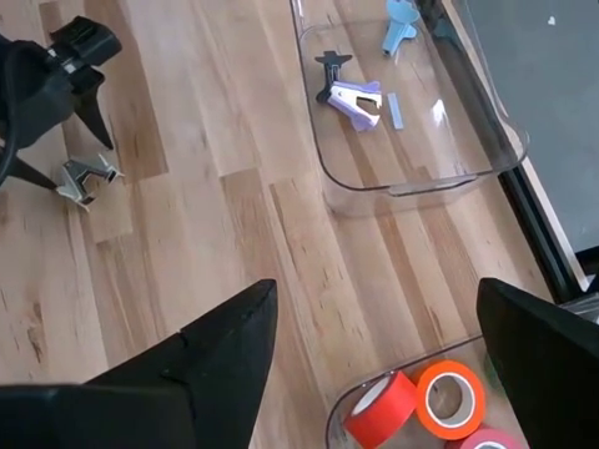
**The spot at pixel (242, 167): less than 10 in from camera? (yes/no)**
no

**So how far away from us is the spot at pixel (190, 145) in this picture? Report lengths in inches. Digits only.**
16.5

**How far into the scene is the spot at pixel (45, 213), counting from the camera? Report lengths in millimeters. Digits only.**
399

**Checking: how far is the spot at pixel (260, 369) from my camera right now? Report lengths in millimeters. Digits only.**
92

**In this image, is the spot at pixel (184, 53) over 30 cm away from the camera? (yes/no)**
yes

